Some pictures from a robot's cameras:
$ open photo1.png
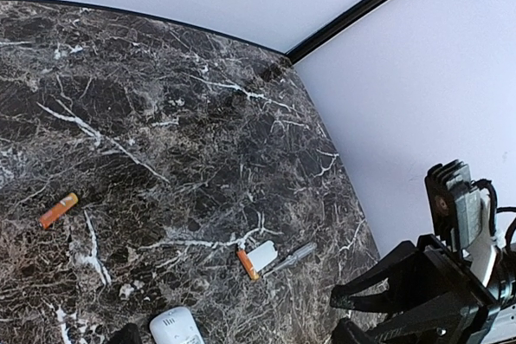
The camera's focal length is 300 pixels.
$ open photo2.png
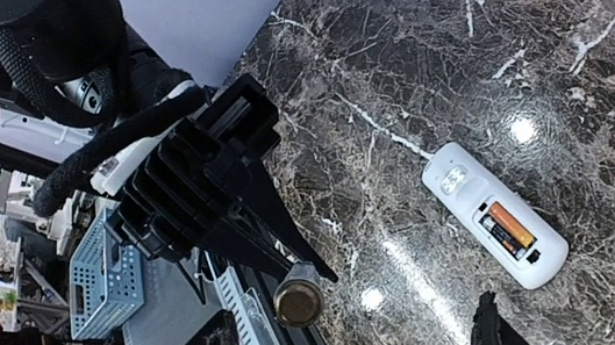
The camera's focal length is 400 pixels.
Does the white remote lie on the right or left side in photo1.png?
Left.
